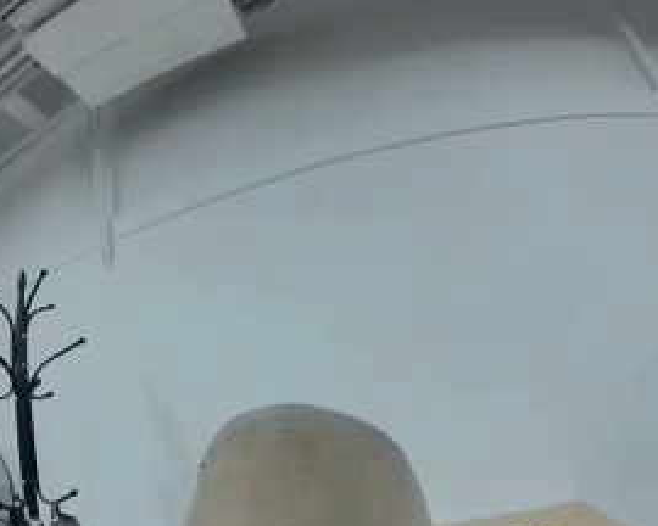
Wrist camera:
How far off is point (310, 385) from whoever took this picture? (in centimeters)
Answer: About 133.0 centimeters from the camera.
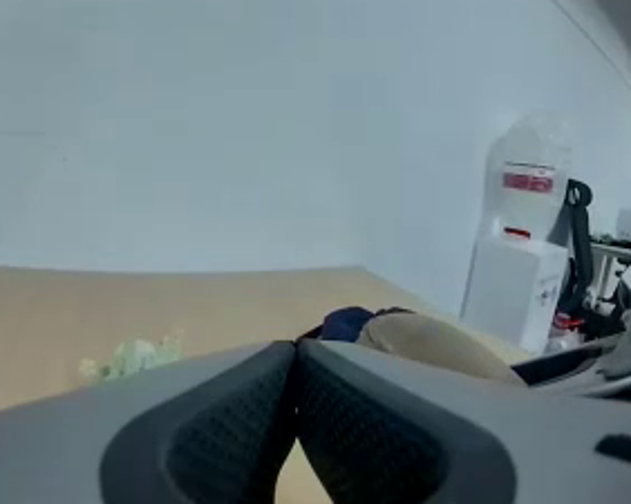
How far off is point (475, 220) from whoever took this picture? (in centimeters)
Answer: About 144.9 centimeters from the camera.
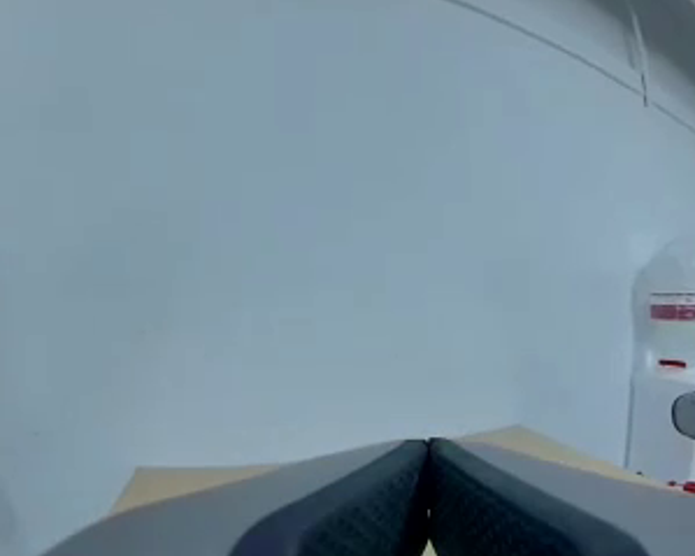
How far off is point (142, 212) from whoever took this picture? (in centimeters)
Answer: About 81.3 centimeters from the camera.
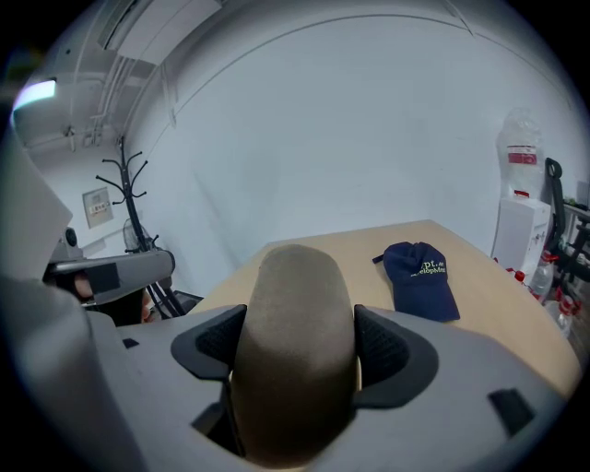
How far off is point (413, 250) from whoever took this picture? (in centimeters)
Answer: About 30.8 centimeters from the camera.
